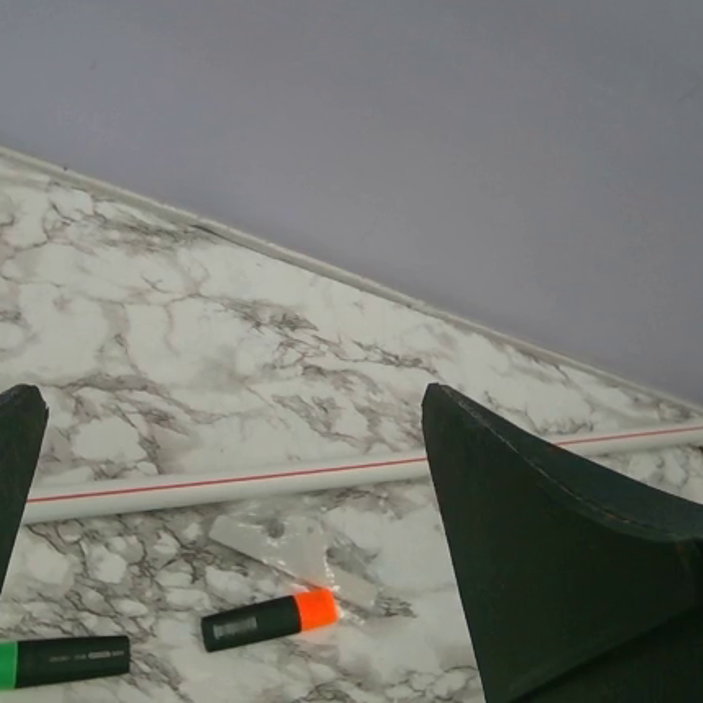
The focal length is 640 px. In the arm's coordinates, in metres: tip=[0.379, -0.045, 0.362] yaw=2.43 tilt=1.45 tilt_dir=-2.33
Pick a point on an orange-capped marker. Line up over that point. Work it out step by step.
Orange-capped marker: pixel (305, 612)
Where the gripper would land: (61, 612)
Error right in the image ≈ 0.177 m
Error up in the image ≈ 0.007 m
Image right, in the arm's axes = (cos(yaw), sin(yaw)) = (cos(2.43), sin(2.43)) = (-0.757, 0.653)
Image up, in the arm's axes = (-sin(yaw), cos(yaw)) = (-0.653, -0.757)
Move = error right × image right + error up × image up = 0.177 × (-0.757, 0.653) + 0.007 × (-0.653, -0.757) = (-0.139, 0.110) m
New position = tip + move = (0.379, -0.045) + (-0.139, 0.110) = (0.240, 0.065) m
Length of the move = √((-0.139)² + 0.110²) = 0.177 m
Lined up to begin with (within 0.02 m)? 0.177 ≥ 0.02, so no
